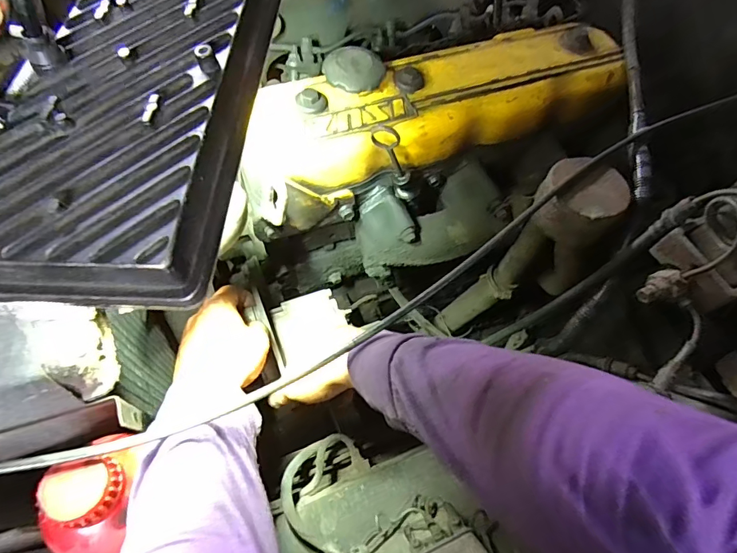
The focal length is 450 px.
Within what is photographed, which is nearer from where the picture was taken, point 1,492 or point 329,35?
point 1,492

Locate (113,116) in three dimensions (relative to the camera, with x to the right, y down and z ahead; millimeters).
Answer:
(-109, -68, 190)

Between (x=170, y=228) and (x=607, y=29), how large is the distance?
641 millimetres

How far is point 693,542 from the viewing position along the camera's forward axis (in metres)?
0.189

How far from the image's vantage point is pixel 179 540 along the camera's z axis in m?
0.254

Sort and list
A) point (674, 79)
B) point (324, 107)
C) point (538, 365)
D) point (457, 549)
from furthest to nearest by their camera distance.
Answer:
point (674, 79)
point (324, 107)
point (457, 549)
point (538, 365)

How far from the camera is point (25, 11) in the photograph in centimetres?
18.4

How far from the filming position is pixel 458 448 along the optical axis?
277 mm

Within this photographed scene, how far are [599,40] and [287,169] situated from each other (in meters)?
0.439

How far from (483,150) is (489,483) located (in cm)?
42.6

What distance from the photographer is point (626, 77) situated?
0.544 metres

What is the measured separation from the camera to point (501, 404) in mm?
258

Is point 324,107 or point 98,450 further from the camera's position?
point 324,107

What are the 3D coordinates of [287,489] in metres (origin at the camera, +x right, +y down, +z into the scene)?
(-0.078, 0.204, 0.431)

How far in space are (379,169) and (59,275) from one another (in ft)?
1.315

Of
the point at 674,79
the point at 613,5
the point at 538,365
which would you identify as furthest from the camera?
the point at 674,79

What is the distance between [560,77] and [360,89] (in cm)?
25.2

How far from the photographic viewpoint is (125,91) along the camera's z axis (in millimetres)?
196

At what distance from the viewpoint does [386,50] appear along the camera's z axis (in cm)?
60.2

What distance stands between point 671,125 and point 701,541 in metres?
0.667

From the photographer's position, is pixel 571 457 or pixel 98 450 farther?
pixel 98 450

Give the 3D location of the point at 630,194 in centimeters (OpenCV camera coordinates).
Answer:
(26.3, -8.2, 44.9)

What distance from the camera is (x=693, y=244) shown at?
0.379 meters
